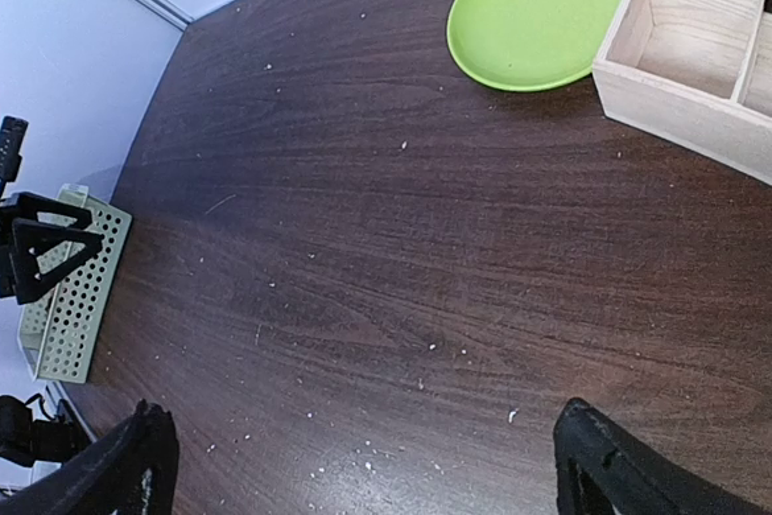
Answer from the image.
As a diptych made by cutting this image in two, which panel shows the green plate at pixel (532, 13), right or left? right
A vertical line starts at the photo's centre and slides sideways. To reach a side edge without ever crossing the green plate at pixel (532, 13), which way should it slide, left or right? left
